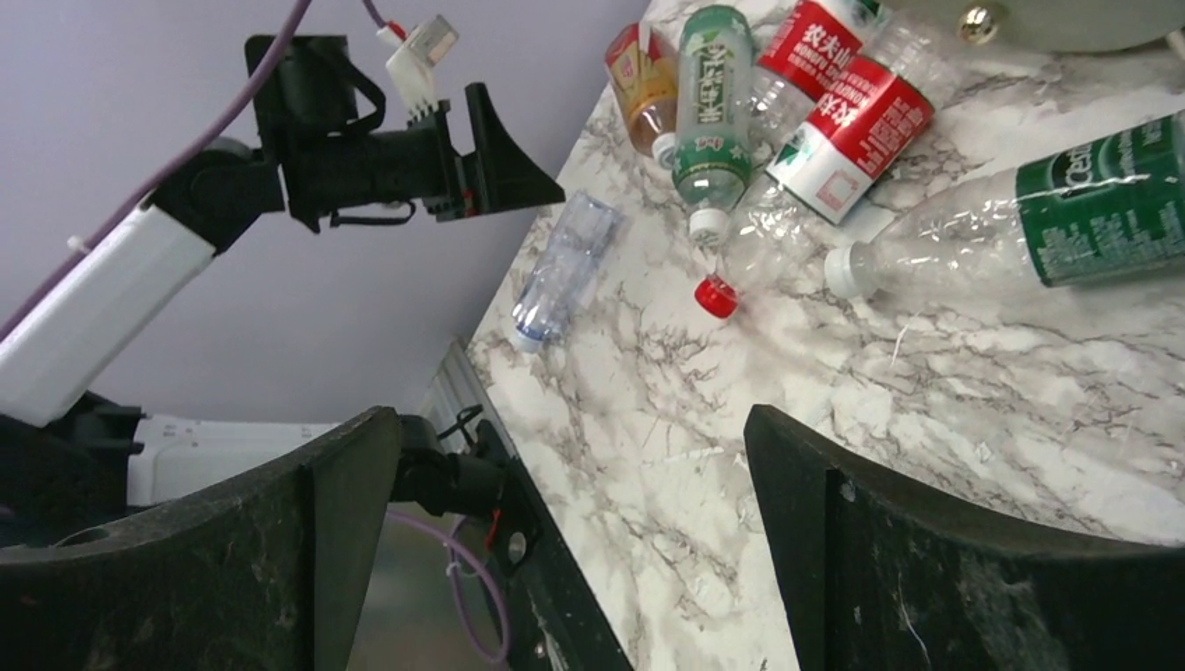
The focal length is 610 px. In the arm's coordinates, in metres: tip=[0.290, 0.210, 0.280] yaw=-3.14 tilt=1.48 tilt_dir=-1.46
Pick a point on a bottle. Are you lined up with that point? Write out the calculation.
Bottle: pixel (1072, 220)
Spot straight below the gripper: (988, 554)
Error right in the picture ≈ 0.096 m
Error up in the picture ≈ 0.117 m
Picture right, in the arm's axes = (cos(yaw), sin(yaw)) = (cos(-3.14), sin(-3.14)) = (-1.000, -0.002)
Picture up, in the arm's axes = (-sin(yaw), cos(yaw)) = (0.002, -1.000)
Move = error right · picture right + error up · picture up = 0.096 · (-1.000, -0.002) + 0.117 · (0.002, -1.000) = (-0.096, -0.117) m
Goal = tip + move = (0.290, 0.210) + (-0.096, -0.117) = (0.194, 0.093) m
Distance to move = √((-0.096)² + (-0.117)²) = 0.151 m
Lined up (within 0.02 m)? 0.151 ≥ 0.02, so no
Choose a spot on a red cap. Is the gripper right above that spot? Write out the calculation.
Red cap: pixel (713, 292)
Spot straight below the gripper: (988, 554)
Error right in the picture ≈ -0.109 m
Error up in the picture ≈ 0.197 m
Picture right, in the arm's axes = (cos(yaw), sin(yaw)) = (cos(-3.14), sin(-3.14)) = (-1.000, -0.002)
Picture up, in the arm's axes = (-sin(yaw), cos(yaw)) = (0.002, -1.000)
Move = error right · picture right + error up · picture up = -0.109 · (-1.000, -0.002) + 0.197 · (0.002, -1.000) = (0.109, -0.197) m
Goal = tip + move = (0.290, 0.210) + (0.109, -0.197) = (0.399, 0.013) m
Distance to move = √(0.109² + (-0.197)²) = 0.225 m
Lined up (within 0.02 m)? 0.225 ≥ 0.02, so no
